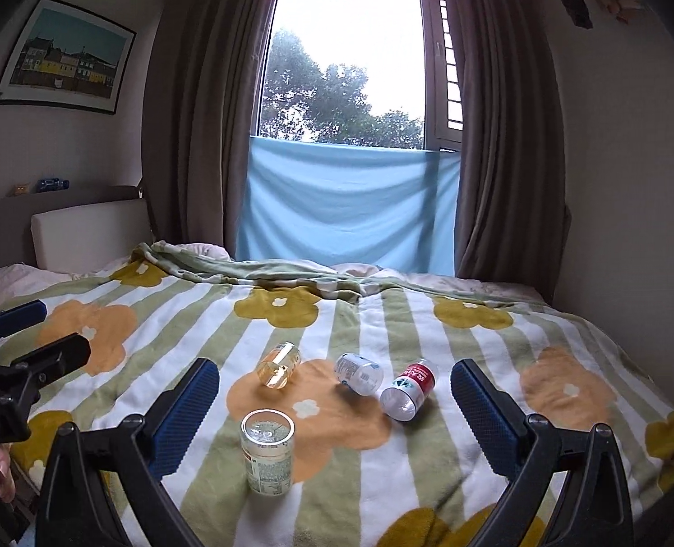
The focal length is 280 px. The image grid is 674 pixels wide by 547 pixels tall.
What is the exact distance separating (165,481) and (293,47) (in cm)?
174.8

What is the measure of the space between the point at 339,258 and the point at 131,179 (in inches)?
47.53

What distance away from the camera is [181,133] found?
41.23 inches

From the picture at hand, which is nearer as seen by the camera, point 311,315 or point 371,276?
point 311,315

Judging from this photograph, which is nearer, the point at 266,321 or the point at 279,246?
the point at 266,321

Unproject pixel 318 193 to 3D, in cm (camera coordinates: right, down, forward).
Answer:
(-9.0, -39.0, 130.5)

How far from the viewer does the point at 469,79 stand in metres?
0.93

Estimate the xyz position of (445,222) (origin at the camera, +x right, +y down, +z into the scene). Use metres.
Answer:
(0.539, -0.255, 1.293)

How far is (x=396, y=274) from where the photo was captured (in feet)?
3.39

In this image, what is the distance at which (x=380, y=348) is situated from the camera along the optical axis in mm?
612

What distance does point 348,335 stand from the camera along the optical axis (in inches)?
26.28

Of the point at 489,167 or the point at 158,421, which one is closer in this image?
the point at 158,421

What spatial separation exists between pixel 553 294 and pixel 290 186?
4.672ft

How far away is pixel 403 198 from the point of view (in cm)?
128.8

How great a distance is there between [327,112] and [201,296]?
1.05 meters

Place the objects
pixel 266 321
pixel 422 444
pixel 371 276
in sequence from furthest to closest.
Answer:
pixel 371 276, pixel 266 321, pixel 422 444

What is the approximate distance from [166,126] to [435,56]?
4.690 feet

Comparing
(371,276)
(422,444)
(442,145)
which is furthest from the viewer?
(442,145)

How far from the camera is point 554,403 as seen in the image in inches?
15.23

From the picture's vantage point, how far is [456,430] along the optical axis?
361 millimetres

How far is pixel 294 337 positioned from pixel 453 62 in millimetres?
1531

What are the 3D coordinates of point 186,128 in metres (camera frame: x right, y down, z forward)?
(-0.707, -0.698, 1.043)

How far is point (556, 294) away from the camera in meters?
1.06
